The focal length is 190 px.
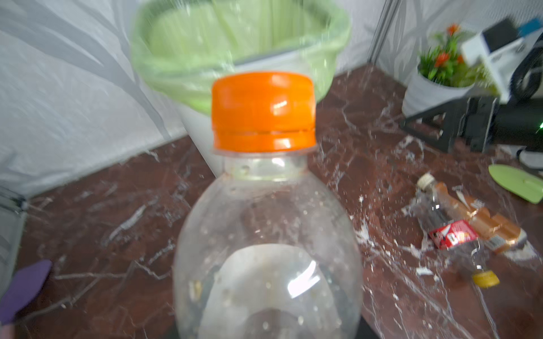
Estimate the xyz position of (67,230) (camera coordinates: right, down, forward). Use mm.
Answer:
(-449, 128, 421)

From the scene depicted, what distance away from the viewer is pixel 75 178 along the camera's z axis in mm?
496

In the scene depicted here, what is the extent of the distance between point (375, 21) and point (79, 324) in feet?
3.516

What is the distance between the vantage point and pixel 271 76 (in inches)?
2.42

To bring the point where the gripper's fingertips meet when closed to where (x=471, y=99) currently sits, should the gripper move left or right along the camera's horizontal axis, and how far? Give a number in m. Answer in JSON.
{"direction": "right", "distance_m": 0.254}

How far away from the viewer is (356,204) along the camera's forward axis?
42.6cm

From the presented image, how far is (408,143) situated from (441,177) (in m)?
0.108

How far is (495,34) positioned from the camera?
0.762ft

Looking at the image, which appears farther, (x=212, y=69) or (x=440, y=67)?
(x=440, y=67)

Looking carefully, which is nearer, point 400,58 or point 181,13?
point 181,13

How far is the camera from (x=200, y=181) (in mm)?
475

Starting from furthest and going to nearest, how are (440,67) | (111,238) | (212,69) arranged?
(440,67) → (111,238) → (212,69)

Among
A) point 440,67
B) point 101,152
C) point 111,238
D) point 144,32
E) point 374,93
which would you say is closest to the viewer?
point 144,32

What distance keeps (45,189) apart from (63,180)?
0.133 ft

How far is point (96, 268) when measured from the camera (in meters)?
0.376

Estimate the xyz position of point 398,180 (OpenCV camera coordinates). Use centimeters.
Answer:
(30.5, 2.7, 45.3)

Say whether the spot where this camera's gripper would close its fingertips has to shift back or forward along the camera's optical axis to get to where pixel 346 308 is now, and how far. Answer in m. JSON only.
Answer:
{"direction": "back", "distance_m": 0.036}

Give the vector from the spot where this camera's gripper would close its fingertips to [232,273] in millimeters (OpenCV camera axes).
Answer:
(-10, -24, -41)

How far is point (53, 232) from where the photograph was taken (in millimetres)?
420

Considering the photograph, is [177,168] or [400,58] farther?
[400,58]

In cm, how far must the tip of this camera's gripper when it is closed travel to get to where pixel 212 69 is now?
16.7

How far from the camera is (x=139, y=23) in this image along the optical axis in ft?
0.810

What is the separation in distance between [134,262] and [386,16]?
0.979 meters

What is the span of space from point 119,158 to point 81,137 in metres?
0.089

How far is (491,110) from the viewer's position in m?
0.229

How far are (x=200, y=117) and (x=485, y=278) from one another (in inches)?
19.31

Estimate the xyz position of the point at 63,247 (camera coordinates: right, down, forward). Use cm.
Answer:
(-43.7, 15.6, 40.1)
